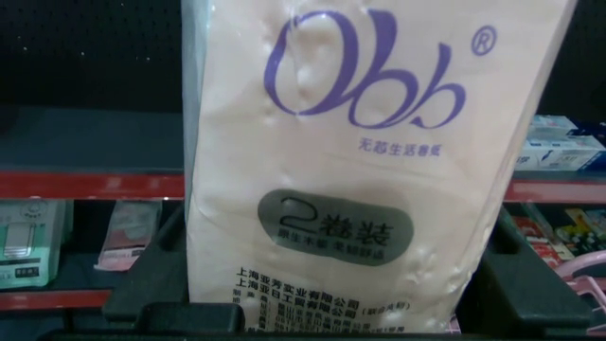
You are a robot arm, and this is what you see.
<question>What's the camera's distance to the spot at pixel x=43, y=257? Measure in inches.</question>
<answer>27.4 in.</answer>
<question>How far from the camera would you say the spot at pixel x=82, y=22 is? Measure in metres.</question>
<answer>0.445 m.</answer>
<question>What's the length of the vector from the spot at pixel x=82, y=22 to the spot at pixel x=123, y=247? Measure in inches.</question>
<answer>20.9 in.</answer>
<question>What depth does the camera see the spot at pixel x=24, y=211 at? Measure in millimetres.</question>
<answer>714 mm.</answer>
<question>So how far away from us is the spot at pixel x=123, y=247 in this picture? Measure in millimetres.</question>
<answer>760 mm.</answer>
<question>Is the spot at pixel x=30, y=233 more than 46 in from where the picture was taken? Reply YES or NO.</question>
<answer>NO.</answer>
